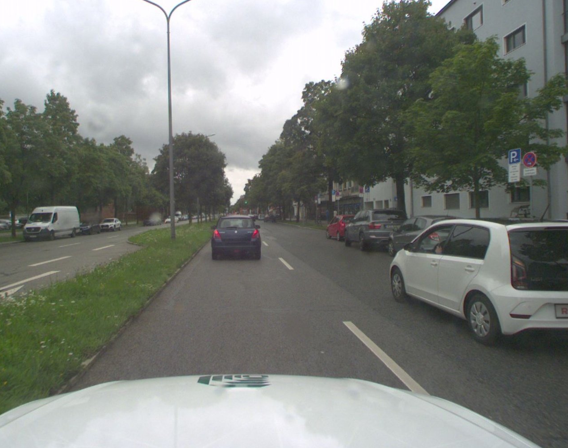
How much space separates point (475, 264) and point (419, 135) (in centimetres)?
1274

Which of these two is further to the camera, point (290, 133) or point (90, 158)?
point (90, 158)

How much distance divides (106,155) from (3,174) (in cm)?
2666

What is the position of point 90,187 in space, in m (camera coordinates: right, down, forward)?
(-21.09, -3.84, 44.25)

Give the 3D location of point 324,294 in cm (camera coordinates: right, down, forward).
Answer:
(70, 130, 834)

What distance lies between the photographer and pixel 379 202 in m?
47.9

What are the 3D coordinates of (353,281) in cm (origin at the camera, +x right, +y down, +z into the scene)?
(146, 124, 995)

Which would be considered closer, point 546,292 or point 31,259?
point 546,292

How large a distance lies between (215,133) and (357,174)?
87.3ft

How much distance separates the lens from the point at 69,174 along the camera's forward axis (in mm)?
37448

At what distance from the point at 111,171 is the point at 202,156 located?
61.4 feet

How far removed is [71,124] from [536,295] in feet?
134

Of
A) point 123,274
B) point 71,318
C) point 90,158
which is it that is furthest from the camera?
point 90,158

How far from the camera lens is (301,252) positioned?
17441 millimetres

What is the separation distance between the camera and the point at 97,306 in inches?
219

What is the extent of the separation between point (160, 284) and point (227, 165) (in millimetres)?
32286

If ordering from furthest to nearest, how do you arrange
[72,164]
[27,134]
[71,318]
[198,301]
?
[72,164]
[27,134]
[198,301]
[71,318]

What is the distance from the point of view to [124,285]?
24.0 feet

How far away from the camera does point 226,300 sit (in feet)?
24.7

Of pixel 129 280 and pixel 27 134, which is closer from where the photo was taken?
pixel 129 280

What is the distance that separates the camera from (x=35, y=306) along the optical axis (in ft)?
16.5

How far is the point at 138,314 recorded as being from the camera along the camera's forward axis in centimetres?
621

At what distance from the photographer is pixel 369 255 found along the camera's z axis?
1639 cm
